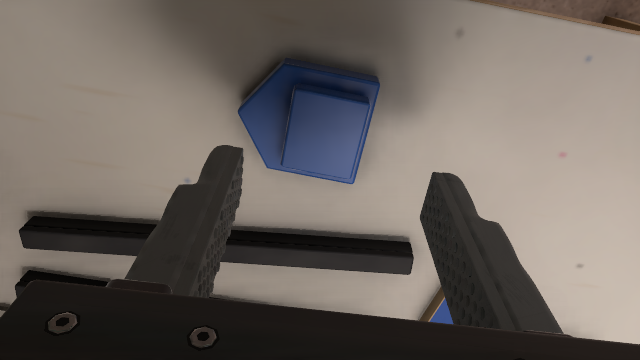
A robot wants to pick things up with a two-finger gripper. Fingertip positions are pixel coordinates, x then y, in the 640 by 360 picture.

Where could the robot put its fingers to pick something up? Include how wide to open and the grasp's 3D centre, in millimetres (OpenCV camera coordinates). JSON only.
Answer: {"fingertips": [[216, 101], [390, 136]], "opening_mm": 80, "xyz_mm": [-7, -28, 208]}

